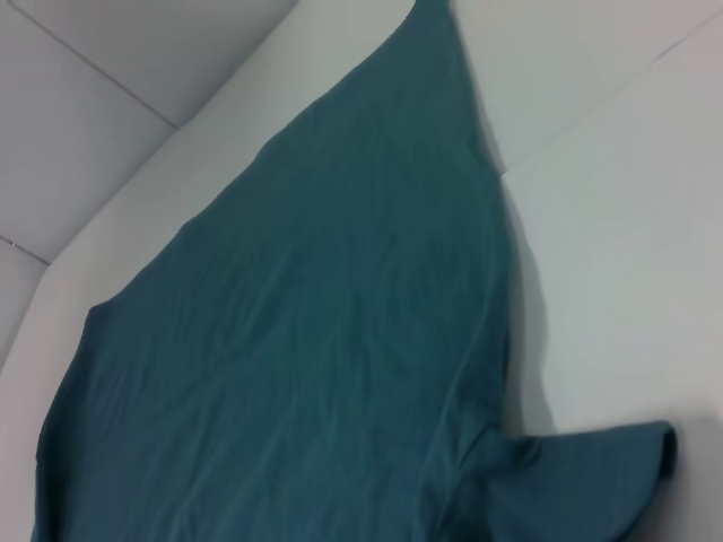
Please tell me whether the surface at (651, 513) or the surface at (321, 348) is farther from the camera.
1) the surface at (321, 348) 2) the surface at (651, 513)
1)
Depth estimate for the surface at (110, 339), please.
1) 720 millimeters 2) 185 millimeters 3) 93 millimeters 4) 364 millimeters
1)
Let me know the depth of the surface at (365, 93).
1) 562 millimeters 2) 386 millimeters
1)
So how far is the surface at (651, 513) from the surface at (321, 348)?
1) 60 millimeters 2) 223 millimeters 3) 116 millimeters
2)
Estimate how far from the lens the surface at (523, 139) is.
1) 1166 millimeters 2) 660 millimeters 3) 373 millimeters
3)
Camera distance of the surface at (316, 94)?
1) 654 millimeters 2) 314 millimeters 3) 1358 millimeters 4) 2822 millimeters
1)
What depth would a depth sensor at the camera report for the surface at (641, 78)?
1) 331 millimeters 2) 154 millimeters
1)
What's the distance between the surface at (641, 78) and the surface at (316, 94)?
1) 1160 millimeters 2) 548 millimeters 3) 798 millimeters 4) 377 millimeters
4)
